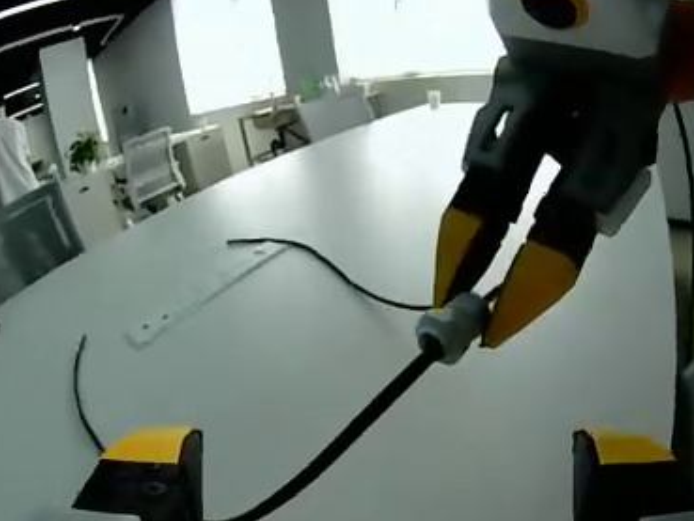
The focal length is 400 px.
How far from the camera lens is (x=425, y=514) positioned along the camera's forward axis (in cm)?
22.8

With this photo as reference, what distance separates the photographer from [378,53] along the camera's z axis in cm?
280.0

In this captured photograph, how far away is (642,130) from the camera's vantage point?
4.78 inches

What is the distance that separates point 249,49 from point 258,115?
1.102 meters

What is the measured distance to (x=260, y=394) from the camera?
14.51 inches

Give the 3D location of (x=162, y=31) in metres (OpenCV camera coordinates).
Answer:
(-2.758, -3.278, 4.650)

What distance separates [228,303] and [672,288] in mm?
574

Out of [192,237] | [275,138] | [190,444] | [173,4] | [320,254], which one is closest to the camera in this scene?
[190,444]

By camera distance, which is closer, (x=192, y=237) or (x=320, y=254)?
(x=320, y=254)

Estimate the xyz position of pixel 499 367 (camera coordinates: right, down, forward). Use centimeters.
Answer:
(13.7, 9.8, 33.4)

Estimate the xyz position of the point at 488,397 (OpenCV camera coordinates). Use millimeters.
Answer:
(117, 116, 307)

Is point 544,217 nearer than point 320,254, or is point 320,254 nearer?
point 544,217

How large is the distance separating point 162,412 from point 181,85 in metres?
5.546

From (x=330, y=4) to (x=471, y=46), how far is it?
4.281ft

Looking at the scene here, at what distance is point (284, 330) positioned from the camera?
0.457 m

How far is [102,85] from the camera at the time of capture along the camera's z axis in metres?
6.427

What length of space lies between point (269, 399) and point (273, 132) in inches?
139.65

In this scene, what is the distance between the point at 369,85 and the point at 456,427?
3.013m

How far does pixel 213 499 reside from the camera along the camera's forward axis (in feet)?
0.868

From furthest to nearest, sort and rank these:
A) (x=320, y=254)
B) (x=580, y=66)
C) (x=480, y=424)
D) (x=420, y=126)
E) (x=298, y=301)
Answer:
(x=420, y=126)
(x=320, y=254)
(x=298, y=301)
(x=480, y=424)
(x=580, y=66)

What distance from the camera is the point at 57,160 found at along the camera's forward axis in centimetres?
504.5

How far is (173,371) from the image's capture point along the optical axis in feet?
1.381

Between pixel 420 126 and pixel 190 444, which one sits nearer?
pixel 190 444
